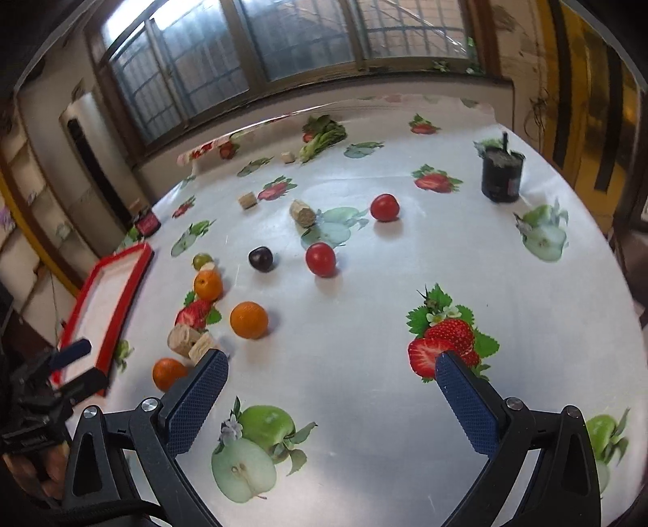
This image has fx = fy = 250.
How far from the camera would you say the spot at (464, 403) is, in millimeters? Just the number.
76
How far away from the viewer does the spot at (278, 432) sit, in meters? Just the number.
0.161
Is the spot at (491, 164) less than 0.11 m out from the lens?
No.
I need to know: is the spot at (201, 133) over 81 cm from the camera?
Yes.
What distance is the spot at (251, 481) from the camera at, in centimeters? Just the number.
13.6
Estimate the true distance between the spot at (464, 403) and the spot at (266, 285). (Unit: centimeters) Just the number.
22.7
